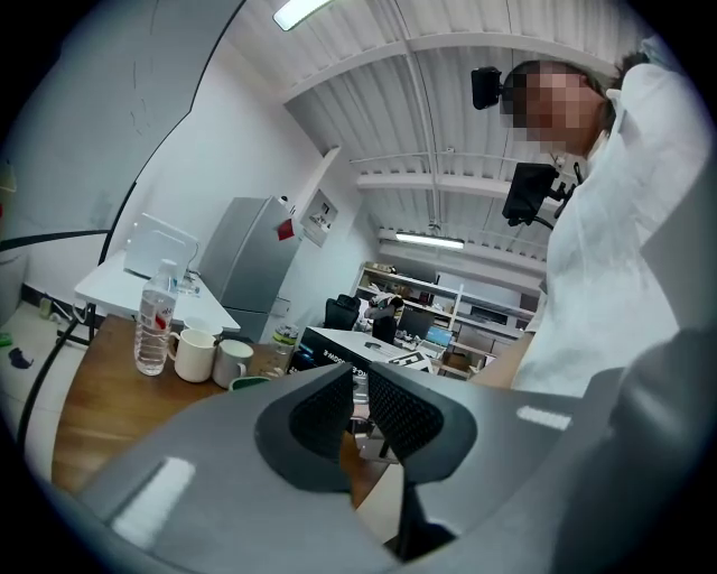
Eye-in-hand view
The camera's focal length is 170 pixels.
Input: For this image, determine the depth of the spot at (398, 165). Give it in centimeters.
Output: Around 211 cm.
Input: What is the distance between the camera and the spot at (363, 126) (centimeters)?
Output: Its depth is about 166 cm.
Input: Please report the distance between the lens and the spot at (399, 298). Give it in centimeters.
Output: I'd say 170 cm.
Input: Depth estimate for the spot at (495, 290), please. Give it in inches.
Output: Its depth is about 126 in.
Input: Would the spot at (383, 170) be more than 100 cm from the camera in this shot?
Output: Yep
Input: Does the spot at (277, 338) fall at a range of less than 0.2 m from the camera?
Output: Nope
